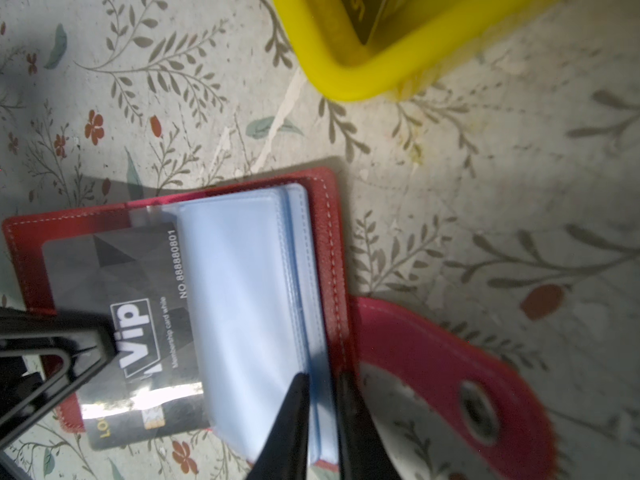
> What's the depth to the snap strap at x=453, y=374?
81 mm
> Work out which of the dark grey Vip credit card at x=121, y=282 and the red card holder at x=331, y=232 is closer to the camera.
The red card holder
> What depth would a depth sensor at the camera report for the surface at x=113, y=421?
118 mm
